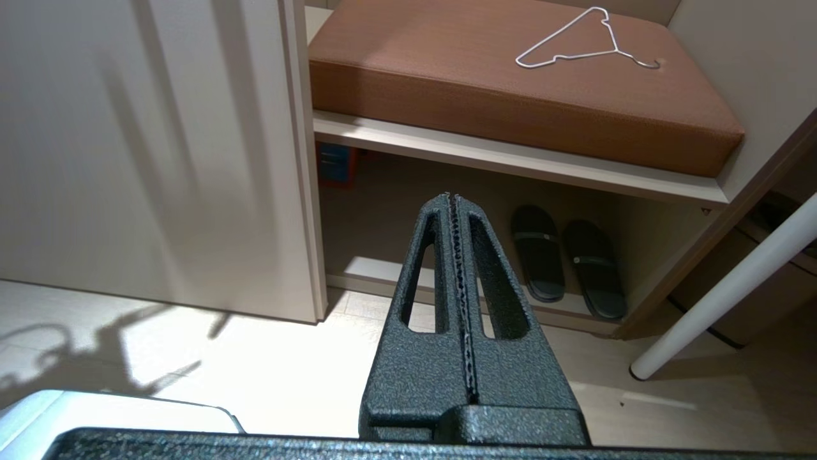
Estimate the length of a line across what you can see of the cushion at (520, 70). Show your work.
Physical span: about 65.6 cm
Endpoints: (316, 35), (728, 107)
Span in the image = sqrt((728 - 316)^2 + (107 - 35)^2) = 418 px
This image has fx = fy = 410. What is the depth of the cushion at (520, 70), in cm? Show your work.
Depth = focal length * physical span / span in the image = 410 * 65.6 / 418 = 64.3 cm
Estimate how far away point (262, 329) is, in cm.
85.8
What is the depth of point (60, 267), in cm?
81.2
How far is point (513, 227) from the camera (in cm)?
101.2
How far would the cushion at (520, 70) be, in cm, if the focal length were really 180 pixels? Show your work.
Depth = focal length * physical span / span in the image = 180 * 65.6 / 418 = 28.2 cm
